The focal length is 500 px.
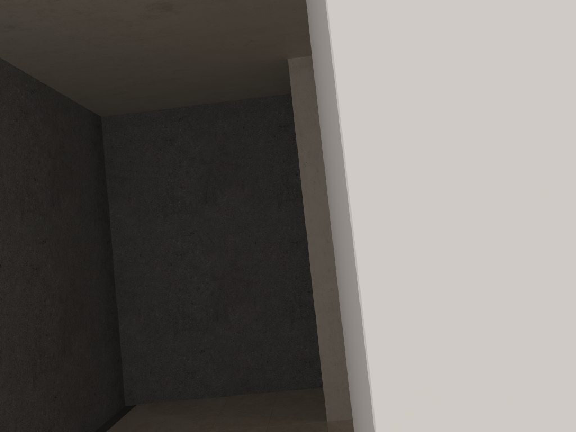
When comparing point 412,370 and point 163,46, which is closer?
point 412,370

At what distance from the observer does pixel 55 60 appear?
3.11 m

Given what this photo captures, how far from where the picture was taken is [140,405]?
13.7 feet

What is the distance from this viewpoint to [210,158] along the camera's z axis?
430 centimetres

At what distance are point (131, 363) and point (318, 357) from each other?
1.59m

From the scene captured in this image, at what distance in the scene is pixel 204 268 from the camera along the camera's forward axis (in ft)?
14.0

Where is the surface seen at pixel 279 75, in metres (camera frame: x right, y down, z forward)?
(-0.07, -1.07, 3.82)

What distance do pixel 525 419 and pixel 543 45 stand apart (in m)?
0.32

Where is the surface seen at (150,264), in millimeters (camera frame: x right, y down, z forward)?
(-1180, 418, 4282)

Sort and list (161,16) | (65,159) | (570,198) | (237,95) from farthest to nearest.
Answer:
(237,95) → (65,159) → (161,16) → (570,198)

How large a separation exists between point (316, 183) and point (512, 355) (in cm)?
303

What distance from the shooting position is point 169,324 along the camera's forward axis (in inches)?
167

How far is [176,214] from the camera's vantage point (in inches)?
169

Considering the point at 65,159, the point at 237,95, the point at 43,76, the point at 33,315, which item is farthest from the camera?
the point at 237,95

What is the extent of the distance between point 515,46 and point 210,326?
403cm

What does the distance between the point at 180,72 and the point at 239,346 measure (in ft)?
7.36

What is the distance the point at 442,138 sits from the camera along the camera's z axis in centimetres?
44

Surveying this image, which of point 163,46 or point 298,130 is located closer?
point 163,46

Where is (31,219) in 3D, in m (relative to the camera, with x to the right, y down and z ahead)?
(-1.61, 0.02, 3.14)

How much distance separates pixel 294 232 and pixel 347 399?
1.44 m

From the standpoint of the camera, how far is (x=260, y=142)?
428 centimetres

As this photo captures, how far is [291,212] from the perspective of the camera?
4.23m

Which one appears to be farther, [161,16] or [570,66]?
[161,16]
